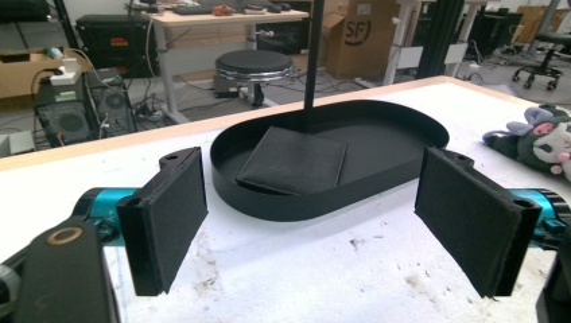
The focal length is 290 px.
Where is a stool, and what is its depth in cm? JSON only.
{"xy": [255, 66], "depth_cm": 110.6}
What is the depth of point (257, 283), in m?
0.210
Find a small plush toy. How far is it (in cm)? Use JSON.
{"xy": [533, 143], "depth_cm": 33.9}
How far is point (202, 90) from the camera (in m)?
2.317
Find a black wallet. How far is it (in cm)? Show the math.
Location: (294, 163)
Edge pixels: (251, 154), (338, 174)
Apparent size = √((338 - 251)² + (174 - 154)²) = 89 px
Real size ≈ 9.6 cm
Depth = focal length × real size / apparent size = 290 × 9.6 / 89 = 31.3 cm
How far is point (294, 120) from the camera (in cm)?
39.1
